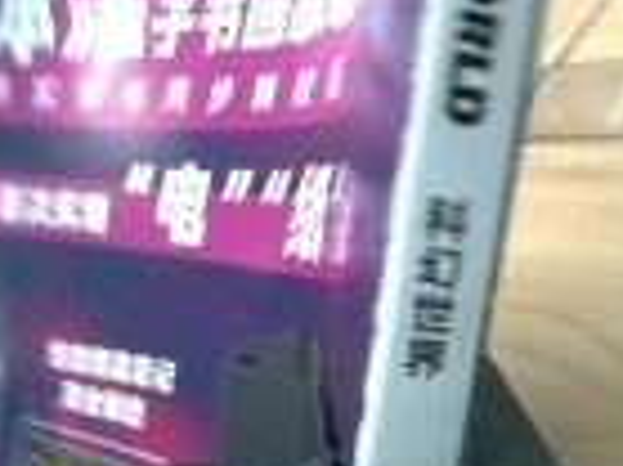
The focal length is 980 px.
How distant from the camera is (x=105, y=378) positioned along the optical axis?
162mm

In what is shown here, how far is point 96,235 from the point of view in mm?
163

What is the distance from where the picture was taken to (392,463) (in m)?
0.08

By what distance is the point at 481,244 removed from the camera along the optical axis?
7.5 centimetres

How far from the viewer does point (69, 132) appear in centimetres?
16.4

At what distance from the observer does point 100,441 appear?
16.3cm

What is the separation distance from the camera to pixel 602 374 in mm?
247

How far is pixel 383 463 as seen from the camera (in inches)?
2.97

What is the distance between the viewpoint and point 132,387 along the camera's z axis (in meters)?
0.16
